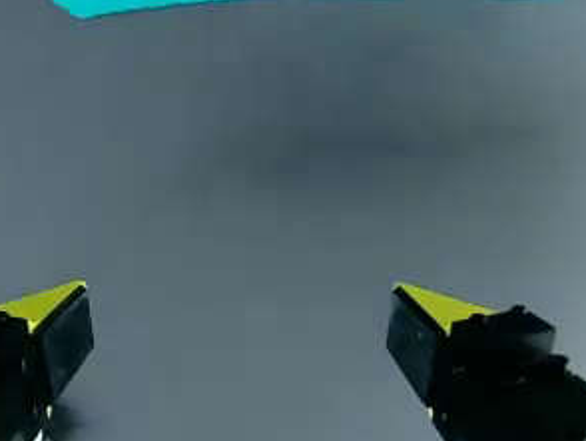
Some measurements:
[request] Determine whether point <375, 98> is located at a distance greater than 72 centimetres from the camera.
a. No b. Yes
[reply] a
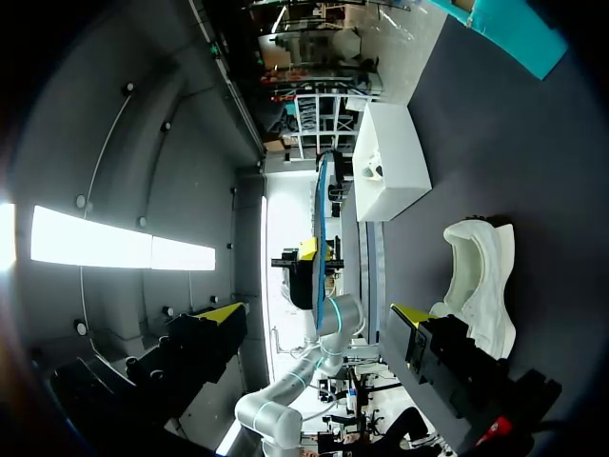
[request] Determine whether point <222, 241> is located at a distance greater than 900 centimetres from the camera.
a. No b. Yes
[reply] a
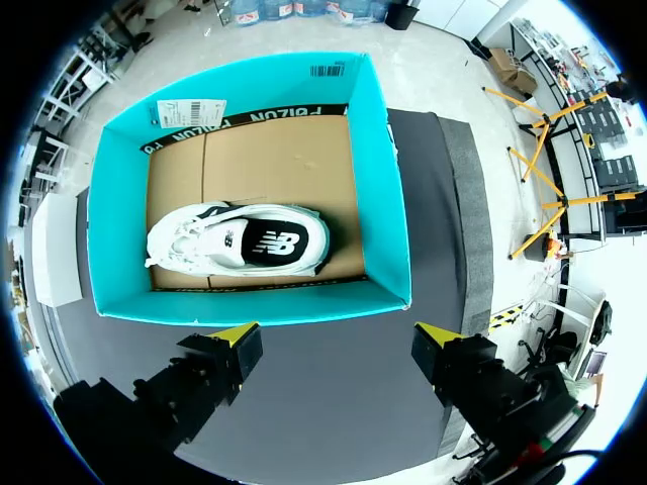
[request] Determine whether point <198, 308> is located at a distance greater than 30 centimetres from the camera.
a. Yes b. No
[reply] b
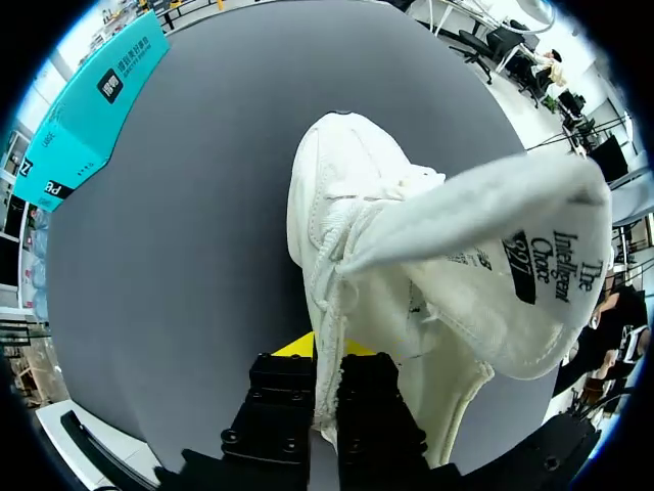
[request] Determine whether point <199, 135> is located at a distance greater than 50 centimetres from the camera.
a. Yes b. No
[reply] b
